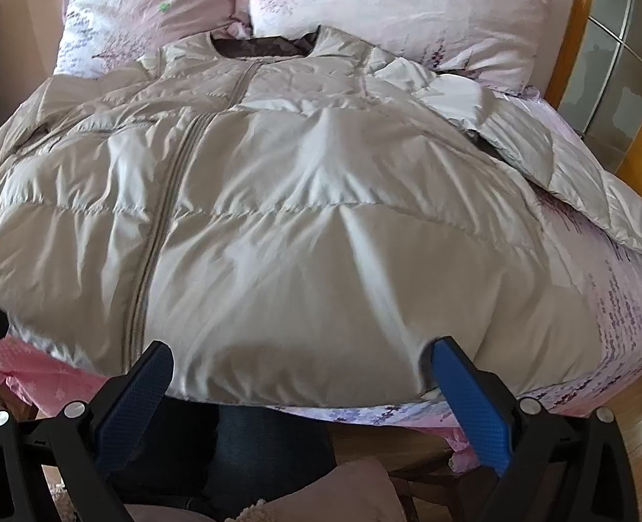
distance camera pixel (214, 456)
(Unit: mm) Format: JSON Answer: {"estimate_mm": 308}
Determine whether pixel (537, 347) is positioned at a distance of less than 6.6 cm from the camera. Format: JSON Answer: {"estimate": false}
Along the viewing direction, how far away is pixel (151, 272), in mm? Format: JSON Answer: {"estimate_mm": 141}
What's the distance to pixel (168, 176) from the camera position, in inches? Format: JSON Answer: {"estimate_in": 6.6}
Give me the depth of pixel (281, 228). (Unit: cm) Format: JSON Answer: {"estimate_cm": 14.5}
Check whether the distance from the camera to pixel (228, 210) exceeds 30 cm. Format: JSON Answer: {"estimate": false}
